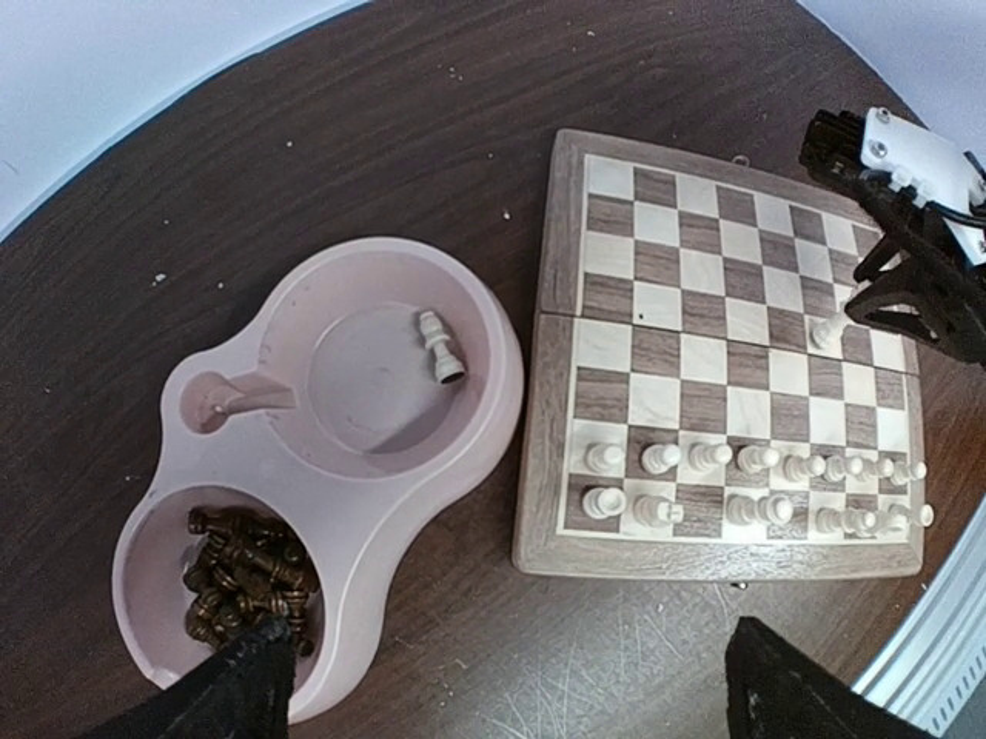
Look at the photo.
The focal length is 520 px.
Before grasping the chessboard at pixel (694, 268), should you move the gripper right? Yes.
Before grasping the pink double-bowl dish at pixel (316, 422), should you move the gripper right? No.
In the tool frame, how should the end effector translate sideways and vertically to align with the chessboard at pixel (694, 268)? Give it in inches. right: 4.5, then up: 1.1
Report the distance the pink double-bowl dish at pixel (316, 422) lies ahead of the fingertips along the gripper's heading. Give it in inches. 7.2
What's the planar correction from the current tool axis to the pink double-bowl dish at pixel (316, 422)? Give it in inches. left: 4.4, then down: 1.9
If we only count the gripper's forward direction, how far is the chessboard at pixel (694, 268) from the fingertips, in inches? 9.8
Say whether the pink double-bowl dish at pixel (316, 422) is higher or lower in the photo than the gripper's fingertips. Higher.
